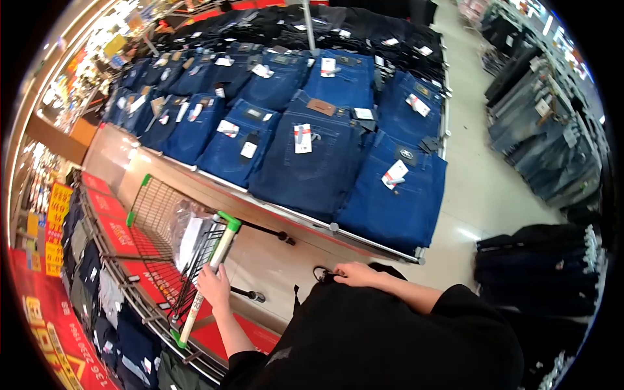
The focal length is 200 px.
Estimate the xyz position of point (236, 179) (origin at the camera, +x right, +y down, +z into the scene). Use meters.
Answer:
(-0.265, -0.083, 0.679)

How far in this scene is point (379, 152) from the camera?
1.860 feet

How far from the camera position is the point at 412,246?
53.9cm

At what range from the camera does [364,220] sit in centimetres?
56.7

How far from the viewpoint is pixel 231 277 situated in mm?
1298

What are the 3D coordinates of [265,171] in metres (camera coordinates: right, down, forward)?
(-0.142, -0.100, 0.618)

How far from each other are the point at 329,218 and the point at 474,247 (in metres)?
1.386

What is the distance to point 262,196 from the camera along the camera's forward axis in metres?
0.618

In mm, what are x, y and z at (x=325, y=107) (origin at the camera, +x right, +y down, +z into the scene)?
(48, -310, 598)

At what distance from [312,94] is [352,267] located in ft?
2.001

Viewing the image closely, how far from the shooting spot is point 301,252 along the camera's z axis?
1332 millimetres

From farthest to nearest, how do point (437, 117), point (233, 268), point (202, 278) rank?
point (233, 268) > point (437, 117) > point (202, 278)

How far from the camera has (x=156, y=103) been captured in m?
0.841

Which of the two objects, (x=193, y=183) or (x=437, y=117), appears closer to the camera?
(x=437, y=117)

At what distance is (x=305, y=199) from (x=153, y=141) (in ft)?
2.912

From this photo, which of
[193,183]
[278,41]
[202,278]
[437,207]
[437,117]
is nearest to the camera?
[202,278]

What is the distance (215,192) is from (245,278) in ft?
2.511

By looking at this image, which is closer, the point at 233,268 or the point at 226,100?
the point at 226,100

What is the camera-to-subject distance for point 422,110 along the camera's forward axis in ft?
2.035

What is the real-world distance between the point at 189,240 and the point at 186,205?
0.220m

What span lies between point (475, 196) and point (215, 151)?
194.9 cm

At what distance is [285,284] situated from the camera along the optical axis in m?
1.262

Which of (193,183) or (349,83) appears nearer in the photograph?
(349,83)
